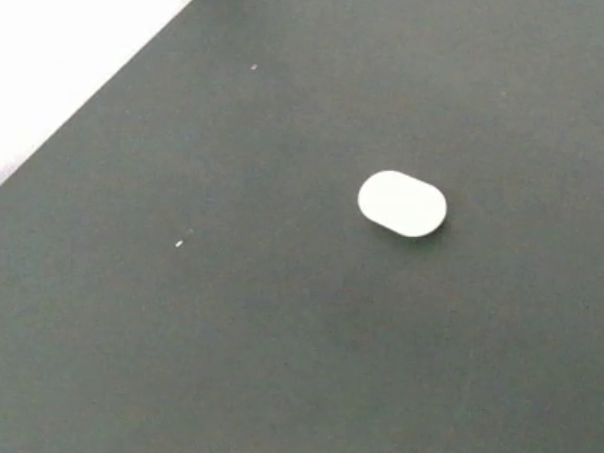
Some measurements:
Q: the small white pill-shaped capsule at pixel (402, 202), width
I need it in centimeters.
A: ~3.8cm
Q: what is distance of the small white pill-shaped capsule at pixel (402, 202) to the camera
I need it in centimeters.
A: ~45.3cm
